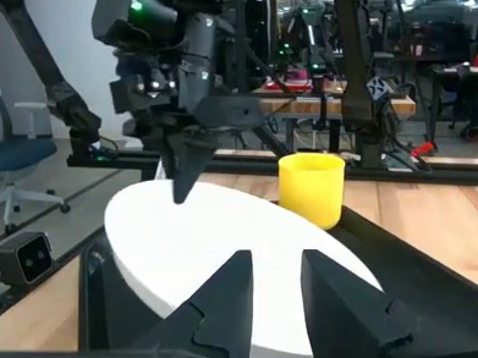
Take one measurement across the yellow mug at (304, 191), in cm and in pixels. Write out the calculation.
Physical size ≈ 8.4 cm
Endpoints: (279, 191), (342, 191)
Size in the image = 342 − 279 = 63 px
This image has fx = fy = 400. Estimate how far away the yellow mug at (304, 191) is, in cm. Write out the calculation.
Depth = focal length × physical size ÷ size in the image = 400 × 8.4 ÷ 63 = 53.3 cm
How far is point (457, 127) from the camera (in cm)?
371.8
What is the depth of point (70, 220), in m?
2.551
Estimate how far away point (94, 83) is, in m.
3.936
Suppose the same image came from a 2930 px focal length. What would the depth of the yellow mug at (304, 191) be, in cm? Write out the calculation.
Depth = focal length × physical size ÷ size in the image = 2930 × 8.4 ÷ 63 = 390.7 cm
